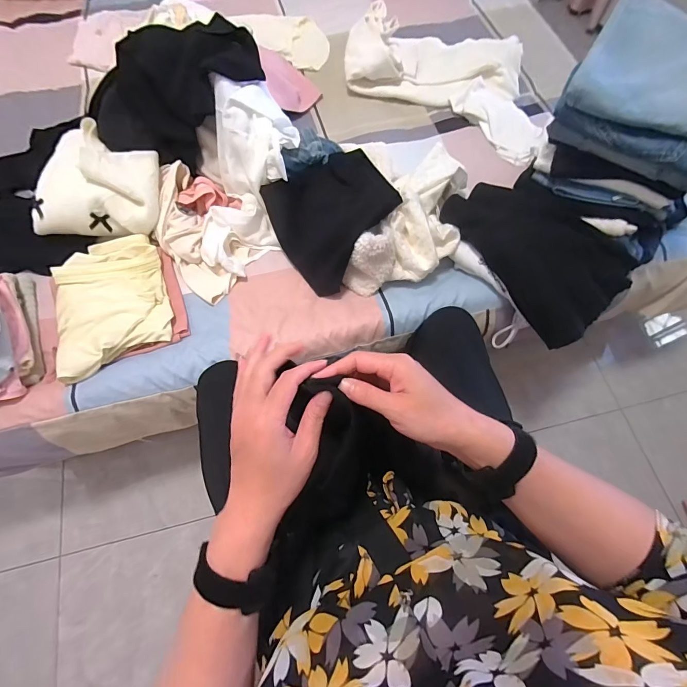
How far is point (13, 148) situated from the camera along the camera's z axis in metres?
0.97

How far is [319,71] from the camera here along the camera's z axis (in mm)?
1085

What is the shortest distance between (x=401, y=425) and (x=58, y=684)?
1.14m

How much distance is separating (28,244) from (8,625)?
36.14 inches

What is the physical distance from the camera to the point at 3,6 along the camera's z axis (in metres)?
1.21

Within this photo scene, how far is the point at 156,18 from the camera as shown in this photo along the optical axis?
0.79 m

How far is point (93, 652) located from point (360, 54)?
5.478ft

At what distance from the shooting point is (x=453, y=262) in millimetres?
810

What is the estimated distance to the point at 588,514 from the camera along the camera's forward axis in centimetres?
30.6

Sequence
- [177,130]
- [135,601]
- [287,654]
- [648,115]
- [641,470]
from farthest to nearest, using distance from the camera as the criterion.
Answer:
[641,470], [135,601], [177,130], [648,115], [287,654]

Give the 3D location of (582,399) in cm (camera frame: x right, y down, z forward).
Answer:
(73.8, 17.4, 111.3)

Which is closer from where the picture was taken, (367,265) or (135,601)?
(367,265)

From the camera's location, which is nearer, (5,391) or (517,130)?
(5,391)

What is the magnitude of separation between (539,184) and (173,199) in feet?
2.62

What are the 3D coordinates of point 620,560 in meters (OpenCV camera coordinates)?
(0.223, 0.175, 0.290)

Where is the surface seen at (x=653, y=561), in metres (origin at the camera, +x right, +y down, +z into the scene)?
(0.244, 0.171, 0.283)

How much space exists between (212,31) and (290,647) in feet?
3.35

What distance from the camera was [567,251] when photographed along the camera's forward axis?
703 mm

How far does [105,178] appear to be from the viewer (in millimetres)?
735

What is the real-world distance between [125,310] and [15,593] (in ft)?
2.61

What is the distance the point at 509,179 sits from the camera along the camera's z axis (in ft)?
2.89

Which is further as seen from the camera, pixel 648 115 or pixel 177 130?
pixel 177 130

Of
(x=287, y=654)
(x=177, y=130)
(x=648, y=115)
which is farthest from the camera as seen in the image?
(x=177, y=130)
